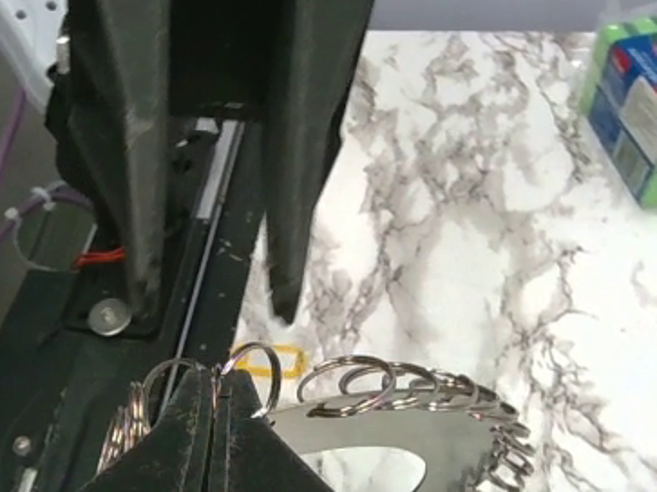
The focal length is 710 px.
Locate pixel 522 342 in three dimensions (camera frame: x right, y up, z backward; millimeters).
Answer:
(119, -61, -453)

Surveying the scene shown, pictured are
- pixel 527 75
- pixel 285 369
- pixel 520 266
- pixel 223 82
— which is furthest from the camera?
pixel 527 75

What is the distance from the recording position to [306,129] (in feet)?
0.495

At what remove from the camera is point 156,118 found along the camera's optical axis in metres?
0.143

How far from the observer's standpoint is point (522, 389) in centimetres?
43.2

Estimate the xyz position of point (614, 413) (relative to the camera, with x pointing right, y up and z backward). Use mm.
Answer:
(163, -97, -421)

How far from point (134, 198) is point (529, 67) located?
54.5 cm

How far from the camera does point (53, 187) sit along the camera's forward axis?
555 mm

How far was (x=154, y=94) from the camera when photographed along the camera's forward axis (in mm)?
143

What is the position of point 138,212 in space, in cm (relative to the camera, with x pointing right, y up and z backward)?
(-3.9, 0.7, -14.1)

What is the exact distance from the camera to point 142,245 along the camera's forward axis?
0.142 meters

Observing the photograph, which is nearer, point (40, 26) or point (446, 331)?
point (40, 26)

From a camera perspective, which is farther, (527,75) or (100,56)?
(527,75)

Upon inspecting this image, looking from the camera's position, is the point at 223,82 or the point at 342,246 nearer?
the point at 223,82

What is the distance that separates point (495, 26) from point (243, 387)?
2.066 ft

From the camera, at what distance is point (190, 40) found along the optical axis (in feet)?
0.623

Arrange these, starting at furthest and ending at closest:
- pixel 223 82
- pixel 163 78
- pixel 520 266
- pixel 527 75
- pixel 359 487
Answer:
pixel 527 75 > pixel 520 266 > pixel 359 487 > pixel 223 82 > pixel 163 78

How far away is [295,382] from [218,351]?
0.190 feet

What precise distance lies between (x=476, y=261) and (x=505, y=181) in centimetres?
7.9

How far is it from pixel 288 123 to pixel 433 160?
42.0 cm

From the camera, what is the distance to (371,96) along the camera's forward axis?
0.613 metres

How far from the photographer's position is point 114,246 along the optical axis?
507mm

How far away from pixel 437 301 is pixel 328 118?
337 mm
